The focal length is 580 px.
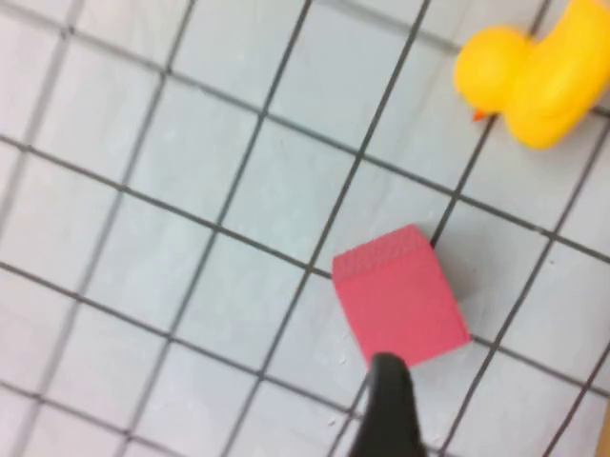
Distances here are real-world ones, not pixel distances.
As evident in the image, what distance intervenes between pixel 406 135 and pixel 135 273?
4.67 inches

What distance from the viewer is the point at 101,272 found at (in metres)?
0.233

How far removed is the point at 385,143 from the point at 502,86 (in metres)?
0.047

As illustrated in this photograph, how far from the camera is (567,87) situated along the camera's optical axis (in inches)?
6.71

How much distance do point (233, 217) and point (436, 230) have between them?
0.077m

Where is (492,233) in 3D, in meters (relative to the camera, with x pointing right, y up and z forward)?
(0.071, 0.003, 0.219)

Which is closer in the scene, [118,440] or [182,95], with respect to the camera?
[182,95]

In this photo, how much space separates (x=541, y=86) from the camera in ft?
0.564

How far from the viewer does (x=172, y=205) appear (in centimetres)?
22.6

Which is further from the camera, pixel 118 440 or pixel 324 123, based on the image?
pixel 118 440

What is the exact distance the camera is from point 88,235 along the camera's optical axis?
0.761 ft

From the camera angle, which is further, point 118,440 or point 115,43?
point 118,440

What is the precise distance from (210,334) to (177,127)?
8.3 cm

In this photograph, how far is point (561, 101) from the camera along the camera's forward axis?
0.566ft

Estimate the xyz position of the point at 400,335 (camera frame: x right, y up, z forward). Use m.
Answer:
(0.032, -0.030, 0.187)

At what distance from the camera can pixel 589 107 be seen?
18.1 cm

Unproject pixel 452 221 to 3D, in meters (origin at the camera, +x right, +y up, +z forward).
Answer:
(0.056, 0.008, 0.219)

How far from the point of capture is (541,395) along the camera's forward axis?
0.755 feet

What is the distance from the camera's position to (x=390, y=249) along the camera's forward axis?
0.644ft

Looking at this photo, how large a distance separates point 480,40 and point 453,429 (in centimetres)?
14.8

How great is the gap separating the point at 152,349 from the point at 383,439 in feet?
0.564
